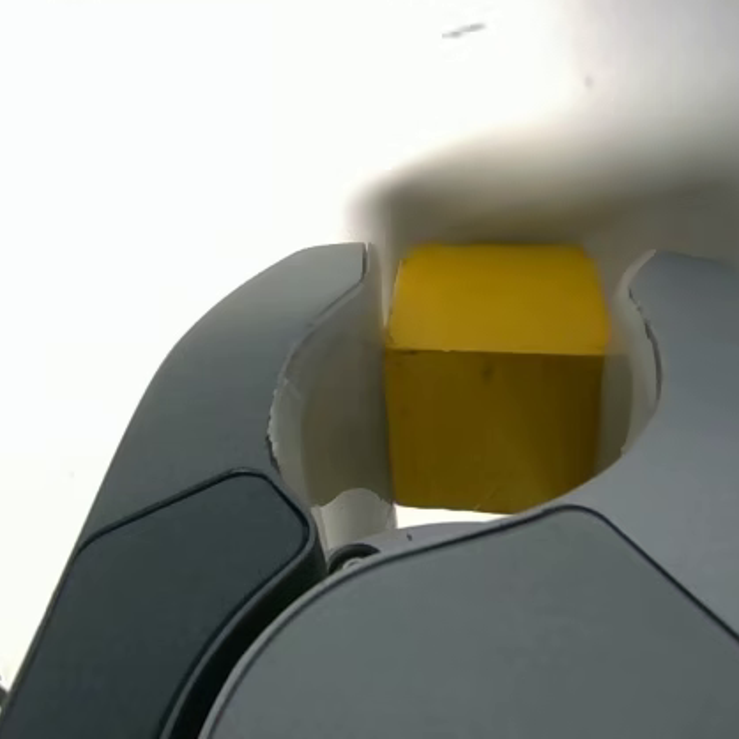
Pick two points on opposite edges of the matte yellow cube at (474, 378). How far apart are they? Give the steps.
Real size ~ 3.6 cm
Endpoints: (383, 376), (601, 381)
Apparent size = sqrt((601 - 383)**2 + (381 - 376)**2) = 218 px
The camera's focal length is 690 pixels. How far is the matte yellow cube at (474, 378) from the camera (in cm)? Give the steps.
Distance = focal length * real size / apparent size = 690 * 3.6 / 218 = 11.4 cm
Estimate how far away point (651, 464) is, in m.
0.067
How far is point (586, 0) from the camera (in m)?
0.125
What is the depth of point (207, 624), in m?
0.061
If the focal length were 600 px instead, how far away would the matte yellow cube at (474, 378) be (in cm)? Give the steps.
Distance = focal length * real size / apparent size = 600 * 3.6 / 218 = 9.9 cm
